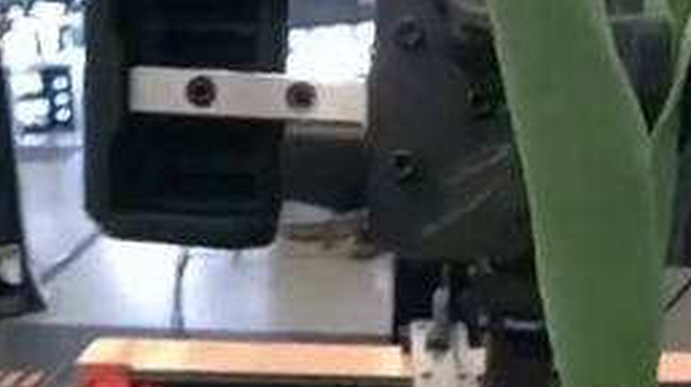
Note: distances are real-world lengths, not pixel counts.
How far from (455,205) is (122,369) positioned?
1.991 feet

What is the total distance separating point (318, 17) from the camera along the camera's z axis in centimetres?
140.5

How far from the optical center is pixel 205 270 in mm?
3687

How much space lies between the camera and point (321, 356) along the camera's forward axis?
0.771 meters

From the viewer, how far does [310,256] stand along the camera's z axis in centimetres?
387.5

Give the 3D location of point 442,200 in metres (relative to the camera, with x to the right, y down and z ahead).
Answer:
(0.019, 0.002, 0.167)

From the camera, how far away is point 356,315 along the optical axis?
3.187 meters

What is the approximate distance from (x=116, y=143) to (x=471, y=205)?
73 millimetres

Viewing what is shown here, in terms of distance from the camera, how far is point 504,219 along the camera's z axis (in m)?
0.157

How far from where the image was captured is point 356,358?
0.771 meters

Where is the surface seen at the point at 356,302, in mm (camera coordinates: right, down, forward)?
(46, 423, 3345)

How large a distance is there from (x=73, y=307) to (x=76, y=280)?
27.6 cm

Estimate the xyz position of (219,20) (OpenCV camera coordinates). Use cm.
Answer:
(-2.6, -3.6, 19.0)

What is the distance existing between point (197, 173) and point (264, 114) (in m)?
0.022

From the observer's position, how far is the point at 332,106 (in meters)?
0.183

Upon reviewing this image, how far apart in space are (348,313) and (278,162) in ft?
10.042

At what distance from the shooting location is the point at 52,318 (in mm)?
3155
